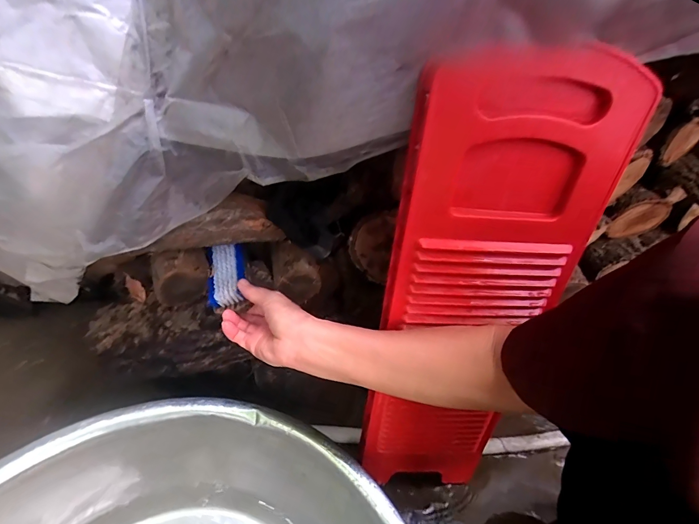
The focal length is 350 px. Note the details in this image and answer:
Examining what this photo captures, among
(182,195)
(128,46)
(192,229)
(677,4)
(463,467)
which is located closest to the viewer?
(677,4)

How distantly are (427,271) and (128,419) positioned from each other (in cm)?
46.1

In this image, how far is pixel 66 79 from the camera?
310mm

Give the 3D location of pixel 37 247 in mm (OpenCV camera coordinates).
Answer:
(-306, -14, 341)

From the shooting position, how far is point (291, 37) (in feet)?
0.879

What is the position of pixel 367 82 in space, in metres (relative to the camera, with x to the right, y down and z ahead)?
(0.015, -0.152, 0.293)

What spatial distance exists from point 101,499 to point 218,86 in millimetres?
607

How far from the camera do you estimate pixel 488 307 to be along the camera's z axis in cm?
40.1

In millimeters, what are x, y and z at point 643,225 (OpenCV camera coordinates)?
(529, -66, 624)

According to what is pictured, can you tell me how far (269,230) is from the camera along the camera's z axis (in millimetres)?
471

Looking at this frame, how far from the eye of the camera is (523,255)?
36.7 cm

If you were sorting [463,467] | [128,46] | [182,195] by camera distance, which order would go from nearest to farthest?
1. [128,46]
2. [182,195]
3. [463,467]

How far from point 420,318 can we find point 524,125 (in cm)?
22.2

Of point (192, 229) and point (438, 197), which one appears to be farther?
point (192, 229)

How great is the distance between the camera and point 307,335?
1.234 feet

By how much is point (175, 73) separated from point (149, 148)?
2.95 inches

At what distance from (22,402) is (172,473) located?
338 millimetres

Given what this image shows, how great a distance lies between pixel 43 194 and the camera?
1.047ft

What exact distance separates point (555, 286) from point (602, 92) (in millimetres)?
198

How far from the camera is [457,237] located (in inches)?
14.07

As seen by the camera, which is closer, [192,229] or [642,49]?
[642,49]

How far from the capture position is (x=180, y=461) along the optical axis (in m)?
0.561
